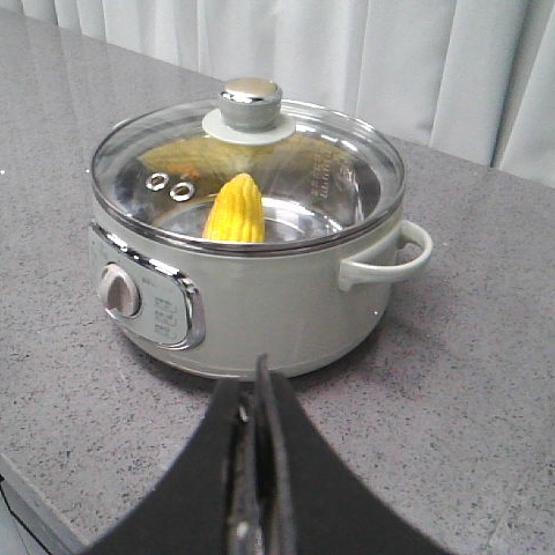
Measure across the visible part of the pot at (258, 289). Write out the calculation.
Real span ≈ 23.4 cm
Edge pixels: (90, 236), (430, 241)
Span in pixels = sqrt((430 - 90)^2 + (241 - 236)^2) = 340 px
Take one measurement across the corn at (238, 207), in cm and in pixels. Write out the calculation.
Real span ≈ 4.4 cm
Edge pixels: (212, 207), (264, 207)
Span in pixels = 264 - 212 = 52 px
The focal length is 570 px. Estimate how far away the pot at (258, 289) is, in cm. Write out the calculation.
Depth = focal length * real span / span in pixels = 570 * 23.4 / 340 = 39.2 cm
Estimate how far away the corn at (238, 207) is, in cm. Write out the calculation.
Depth = focal length * real span / span in pixels = 570 * 4.4 / 52 = 48.2 cm
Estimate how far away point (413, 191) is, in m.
0.676
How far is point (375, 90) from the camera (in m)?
0.778
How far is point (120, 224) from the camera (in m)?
0.377
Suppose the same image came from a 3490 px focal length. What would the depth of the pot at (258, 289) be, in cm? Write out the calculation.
Depth = focal length * real span / span in pixels = 3490 * 23.4 / 340 = 240.2 cm
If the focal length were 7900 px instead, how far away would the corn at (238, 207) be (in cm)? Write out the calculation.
Depth = focal length * real span / span in pixels = 7900 * 4.4 / 52 = 668.5 cm
